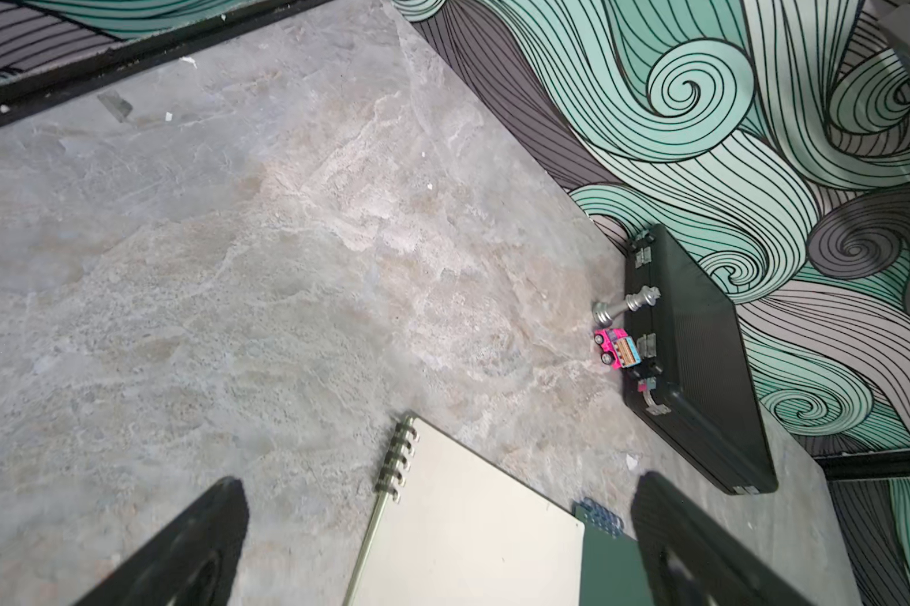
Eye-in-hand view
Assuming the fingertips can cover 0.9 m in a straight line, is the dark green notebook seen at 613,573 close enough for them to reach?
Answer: Yes.
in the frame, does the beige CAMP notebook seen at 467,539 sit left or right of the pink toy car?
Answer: left
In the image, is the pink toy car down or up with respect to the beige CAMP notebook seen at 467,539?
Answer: up
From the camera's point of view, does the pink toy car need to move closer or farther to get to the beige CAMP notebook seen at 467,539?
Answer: closer
